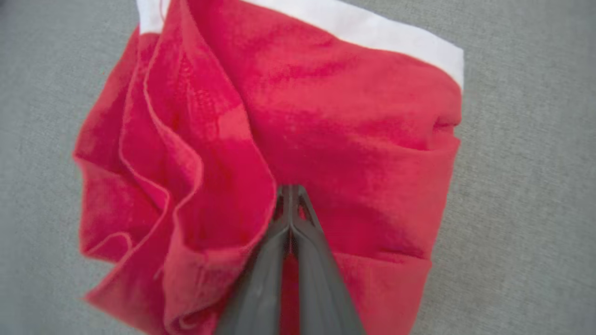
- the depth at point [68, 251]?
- The z-distance from the camera to point [68, 251] is 14.8 cm.
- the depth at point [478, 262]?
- The z-distance from the camera to point [478, 262] is 11.6 cm.
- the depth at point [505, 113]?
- The z-distance from the camera to point [505, 113] is 13.2 cm.
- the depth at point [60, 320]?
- The z-distance from the camera to point [60, 320] is 14.7 cm.
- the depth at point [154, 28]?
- The z-distance from the camera to point [154, 28] is 10.1 cm.
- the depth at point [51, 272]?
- The z-distance from the camera to point [51, 272] is 14.9 cm.
